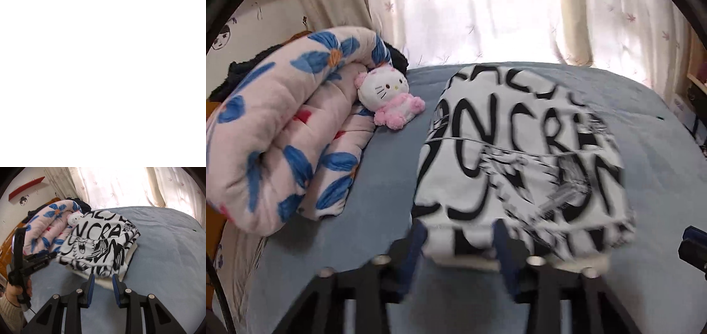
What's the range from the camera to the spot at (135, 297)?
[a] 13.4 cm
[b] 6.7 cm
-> b
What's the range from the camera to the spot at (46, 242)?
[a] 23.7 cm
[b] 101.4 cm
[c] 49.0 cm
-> c
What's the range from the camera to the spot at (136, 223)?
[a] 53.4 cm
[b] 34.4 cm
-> a
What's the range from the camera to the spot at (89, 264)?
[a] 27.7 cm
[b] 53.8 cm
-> a
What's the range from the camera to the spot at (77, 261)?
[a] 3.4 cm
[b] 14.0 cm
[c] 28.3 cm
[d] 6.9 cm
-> c
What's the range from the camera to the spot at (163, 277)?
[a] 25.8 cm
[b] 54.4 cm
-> a
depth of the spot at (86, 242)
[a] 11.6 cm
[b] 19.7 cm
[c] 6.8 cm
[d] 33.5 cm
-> d
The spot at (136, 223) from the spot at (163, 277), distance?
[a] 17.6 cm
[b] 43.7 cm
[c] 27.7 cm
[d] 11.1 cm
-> b
